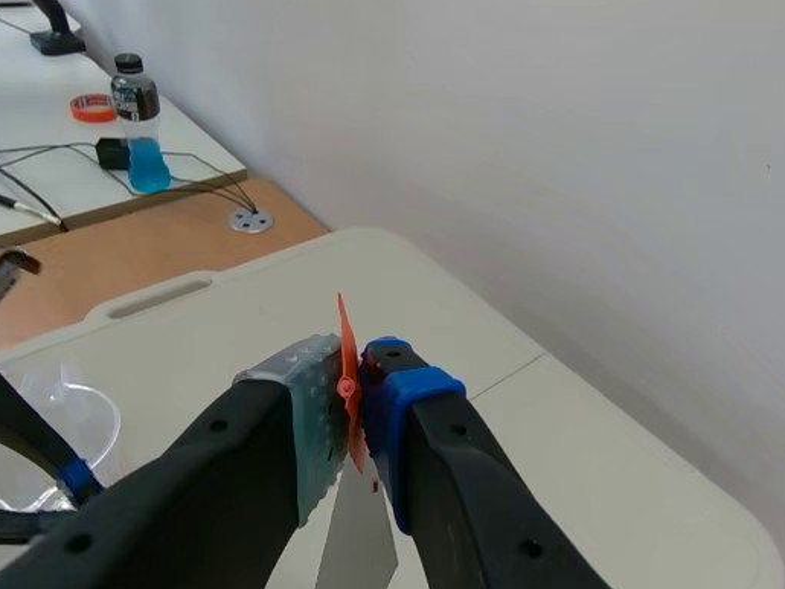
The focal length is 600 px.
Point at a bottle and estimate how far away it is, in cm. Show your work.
Position in the image: (133, 89)
Endpoints: (126, 54), (154, 191)
Size in the image = sqrt((154 - 126)**2 + (191 - 54)**2) = 140 px
Actual size ~ 22.4 cm
Depth = focal length * actual size / size in the image = 600 * 22.4 / 140 = 96.0 cm
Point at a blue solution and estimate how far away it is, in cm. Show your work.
Position in the image: (150, 177)
Endpoints: (149, 138), (149, 193)
Size in the image = 193 - 138 = 55 px
Actual size ~ 9.2 cm
Depth = focal length * actual size / size in the image = 600 * 9.2 / 55 = 100.4 cm
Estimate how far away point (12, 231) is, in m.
0.918
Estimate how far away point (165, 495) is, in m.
0.072
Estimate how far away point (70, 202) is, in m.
0.988
